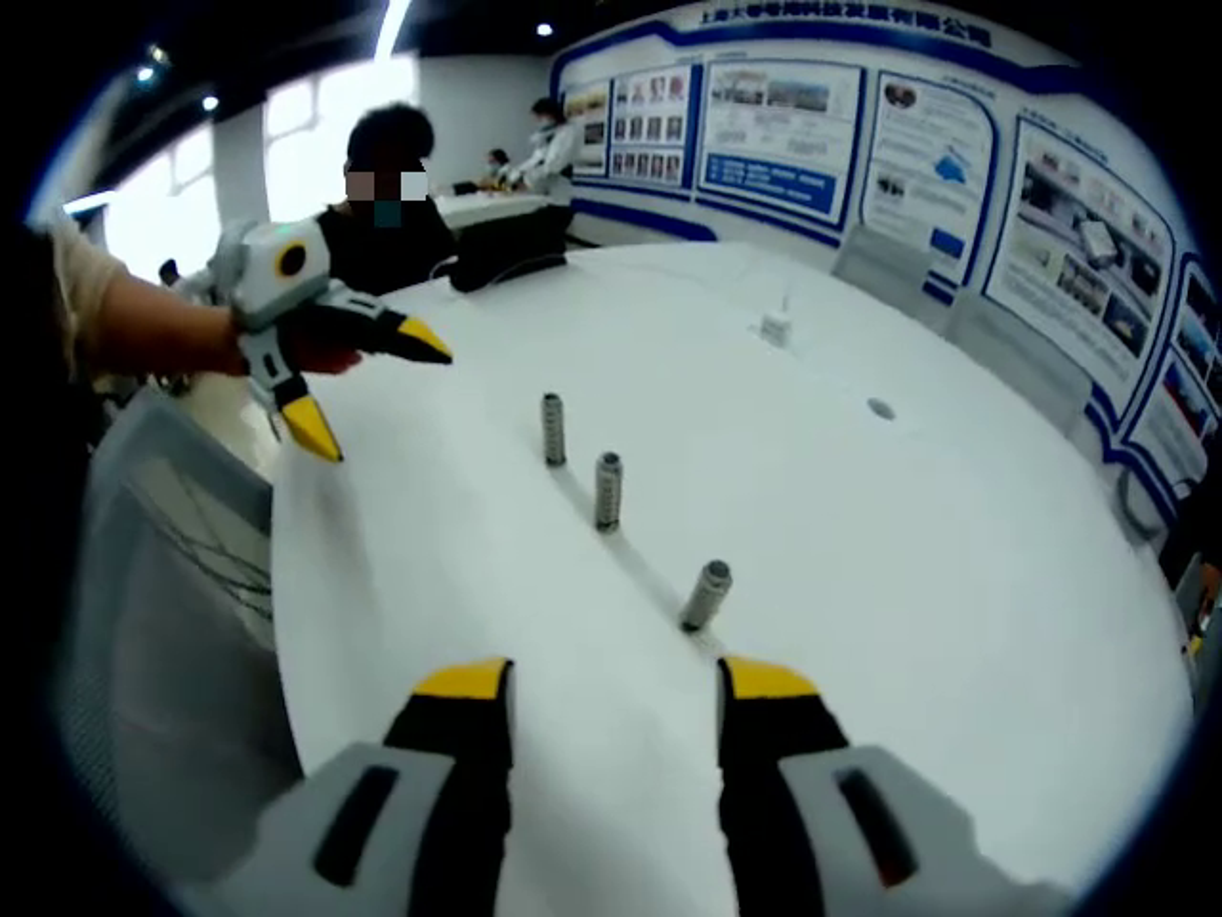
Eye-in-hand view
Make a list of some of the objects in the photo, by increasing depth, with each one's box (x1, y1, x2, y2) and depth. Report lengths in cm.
1. metal threaded cylinder: [680, 560, 733, 632]; 17.3 cm
2. metal threaded cylinder: [594, 453, 622, 533]; 21.8 cm
3. metal threaded cylinder: [540, 394, 567, 468]; 26.3 cm
4. small white plastic object: [760, 311, 790, 348]; 46.0 cm
5. gray mesh chair: [831, 225, 951, 334]; 134.0 cm

